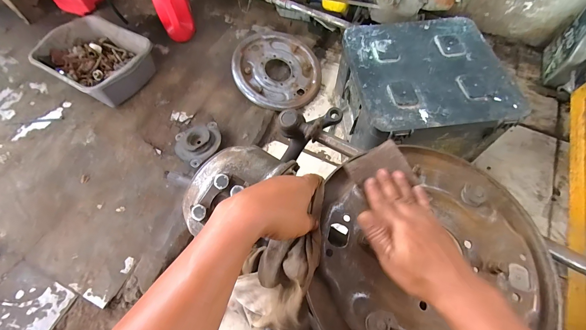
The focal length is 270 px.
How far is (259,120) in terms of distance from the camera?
0.85m

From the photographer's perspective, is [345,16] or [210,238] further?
[345,16]

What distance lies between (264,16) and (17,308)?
1.12 metres

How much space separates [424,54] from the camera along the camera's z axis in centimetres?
70.5

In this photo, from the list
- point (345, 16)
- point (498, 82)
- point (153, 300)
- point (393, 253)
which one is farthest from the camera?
point (345, 16)

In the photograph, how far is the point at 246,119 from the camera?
2.805ft

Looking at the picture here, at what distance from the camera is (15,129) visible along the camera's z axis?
817 mm

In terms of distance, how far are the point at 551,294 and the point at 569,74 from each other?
820 millimetres

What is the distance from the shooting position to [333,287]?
0.32 metres

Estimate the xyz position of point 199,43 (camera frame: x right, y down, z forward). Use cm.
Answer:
(-34.3, -44.7, 100.8)

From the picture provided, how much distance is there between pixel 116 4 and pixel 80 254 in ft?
3.00

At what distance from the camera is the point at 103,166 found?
781 millimetres

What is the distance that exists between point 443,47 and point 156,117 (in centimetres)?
85.0

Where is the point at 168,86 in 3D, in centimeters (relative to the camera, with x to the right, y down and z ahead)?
(-41.3, -26.2, 91.0)

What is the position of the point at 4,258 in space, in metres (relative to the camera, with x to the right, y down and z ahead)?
(-0.693, 0.225, 0.656)

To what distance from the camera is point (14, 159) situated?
30.53 inches

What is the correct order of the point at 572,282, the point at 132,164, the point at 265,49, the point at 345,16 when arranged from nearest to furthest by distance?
the point at 572,282 < the point at 132,164 < the point at 265,49 < the point at 345,16

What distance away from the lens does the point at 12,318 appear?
1.946 feet

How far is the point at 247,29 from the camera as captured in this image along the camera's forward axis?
3.391 ft

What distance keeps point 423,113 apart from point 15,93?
1.22 m

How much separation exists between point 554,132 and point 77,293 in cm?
136.4

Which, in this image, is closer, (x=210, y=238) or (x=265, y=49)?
(x=210, y=238)

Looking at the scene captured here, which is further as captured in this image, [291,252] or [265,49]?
[265,49]
